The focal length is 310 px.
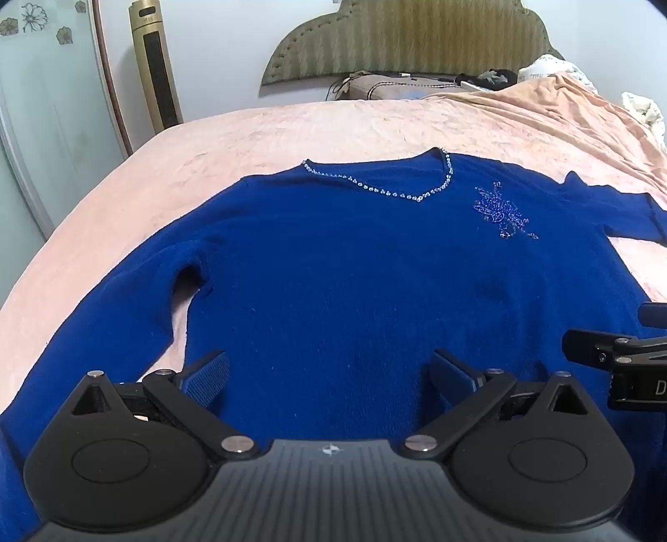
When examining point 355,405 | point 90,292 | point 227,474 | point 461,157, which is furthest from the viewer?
point 461,157

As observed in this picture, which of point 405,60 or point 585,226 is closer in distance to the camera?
point 585,226

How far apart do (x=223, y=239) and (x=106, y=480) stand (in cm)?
27.1

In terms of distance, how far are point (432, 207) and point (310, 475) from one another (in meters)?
0.31

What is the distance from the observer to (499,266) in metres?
0.25

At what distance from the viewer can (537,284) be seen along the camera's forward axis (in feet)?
0.75

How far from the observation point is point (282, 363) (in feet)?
0.64

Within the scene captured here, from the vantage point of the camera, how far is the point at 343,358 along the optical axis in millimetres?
197

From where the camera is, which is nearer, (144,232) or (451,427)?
(451,427)

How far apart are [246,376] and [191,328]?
0.206 feet

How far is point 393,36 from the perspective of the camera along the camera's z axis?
3.971ft

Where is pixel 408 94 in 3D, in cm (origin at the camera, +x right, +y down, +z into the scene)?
(27.9, -64.5, 93.8)

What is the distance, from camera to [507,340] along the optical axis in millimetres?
194

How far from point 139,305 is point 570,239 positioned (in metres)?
0.44

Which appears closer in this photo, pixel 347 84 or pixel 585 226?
pixel 585 226

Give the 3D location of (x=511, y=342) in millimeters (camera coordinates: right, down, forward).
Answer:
(130, 46, 193)

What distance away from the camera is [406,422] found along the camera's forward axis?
0.536ft

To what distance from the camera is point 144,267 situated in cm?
24.6

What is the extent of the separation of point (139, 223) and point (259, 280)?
0.21 meters

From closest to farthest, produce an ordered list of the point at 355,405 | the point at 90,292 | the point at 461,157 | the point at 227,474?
the point at 227,474 < the point at 355,405 < the point at 90,292 < the point at 461,157

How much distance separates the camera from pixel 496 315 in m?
0.21

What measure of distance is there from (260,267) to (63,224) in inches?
16.58

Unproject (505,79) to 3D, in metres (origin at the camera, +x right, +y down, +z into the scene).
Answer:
(0.742, -0.835, 0.958)
